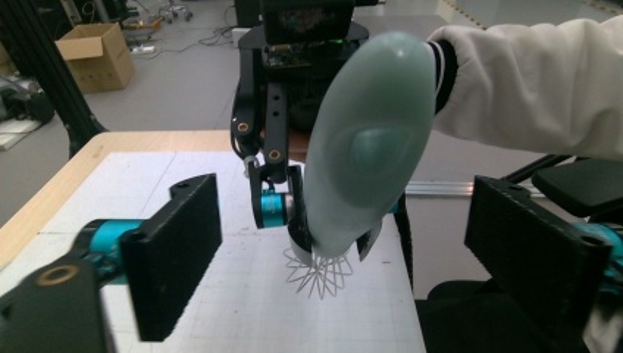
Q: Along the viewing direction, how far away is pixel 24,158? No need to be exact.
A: ~163 cm.
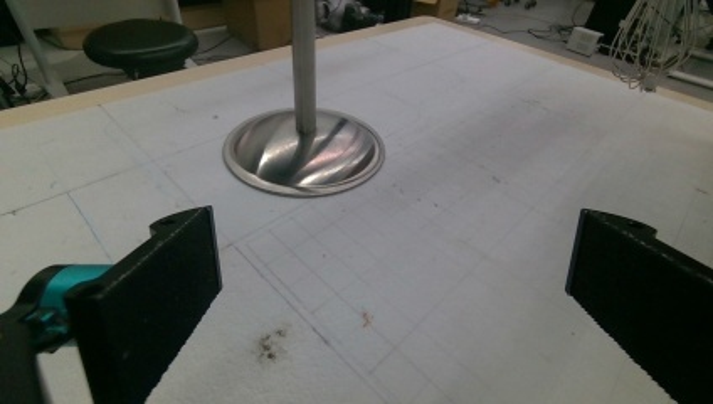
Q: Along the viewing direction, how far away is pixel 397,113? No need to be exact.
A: ~41 cm.
